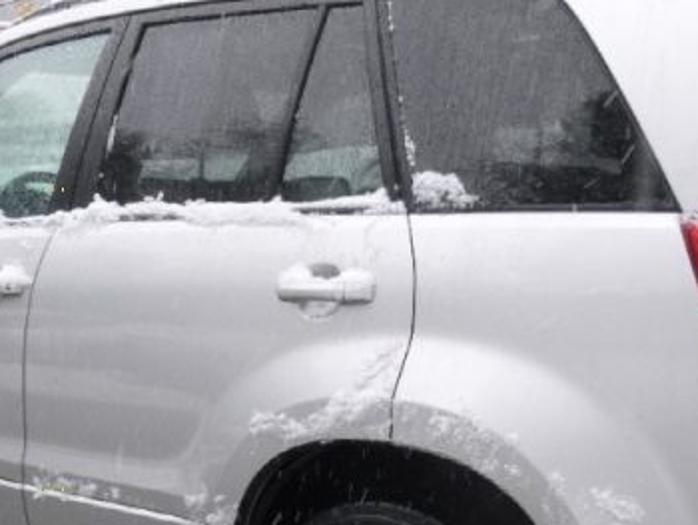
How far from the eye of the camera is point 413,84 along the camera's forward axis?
2.62m

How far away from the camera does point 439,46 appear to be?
8.55 feet

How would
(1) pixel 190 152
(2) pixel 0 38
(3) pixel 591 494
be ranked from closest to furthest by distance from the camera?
(3) pixel 591 494
(1) pixel 190 152
(2) pixel 0 38

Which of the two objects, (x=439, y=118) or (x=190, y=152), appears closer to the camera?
(x=439, y=118)

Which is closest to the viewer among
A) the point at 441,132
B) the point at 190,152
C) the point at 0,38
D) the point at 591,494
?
the point at 591,494

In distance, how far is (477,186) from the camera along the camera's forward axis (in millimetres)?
2443

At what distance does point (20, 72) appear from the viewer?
3.63 meters

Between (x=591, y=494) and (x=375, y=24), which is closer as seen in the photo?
(x=591, y=494)

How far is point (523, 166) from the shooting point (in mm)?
2401

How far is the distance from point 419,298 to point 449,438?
29cm

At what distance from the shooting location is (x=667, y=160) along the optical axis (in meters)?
2.20

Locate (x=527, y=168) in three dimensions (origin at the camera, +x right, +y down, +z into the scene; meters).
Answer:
(0.34, -0.18, 2.39)

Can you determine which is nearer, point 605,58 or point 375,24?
point 605,58

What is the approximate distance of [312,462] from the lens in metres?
2.59

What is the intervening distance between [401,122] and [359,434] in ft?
2.17

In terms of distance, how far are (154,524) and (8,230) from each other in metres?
0.97

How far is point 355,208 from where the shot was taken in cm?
261

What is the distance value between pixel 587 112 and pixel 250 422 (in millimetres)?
948

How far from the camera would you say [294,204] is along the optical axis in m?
2.73

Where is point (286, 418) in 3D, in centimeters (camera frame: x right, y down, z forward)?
(-13, 32, 254)

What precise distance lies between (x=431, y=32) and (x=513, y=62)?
231 millimetres

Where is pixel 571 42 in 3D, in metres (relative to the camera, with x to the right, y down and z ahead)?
(0.42, -0.42, 2.38)

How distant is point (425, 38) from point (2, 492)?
1.67 metres
